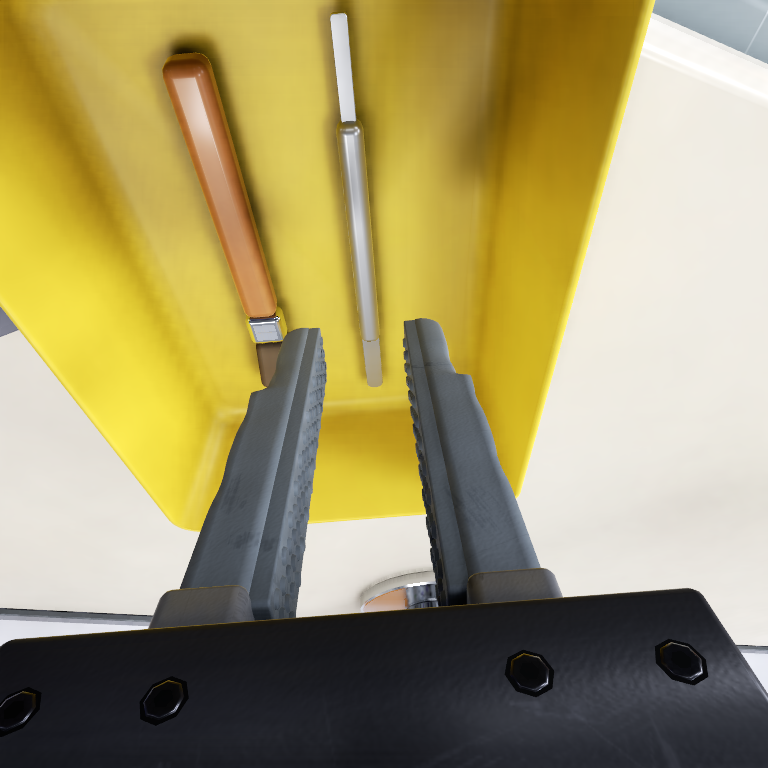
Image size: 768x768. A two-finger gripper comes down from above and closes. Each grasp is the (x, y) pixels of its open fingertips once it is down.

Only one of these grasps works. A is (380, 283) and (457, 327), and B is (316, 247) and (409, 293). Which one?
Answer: B

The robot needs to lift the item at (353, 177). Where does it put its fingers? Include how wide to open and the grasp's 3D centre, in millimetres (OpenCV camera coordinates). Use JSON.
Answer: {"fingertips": [[316, 209], [399, 202]], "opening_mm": 32, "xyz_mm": [-10, -67, 204]}

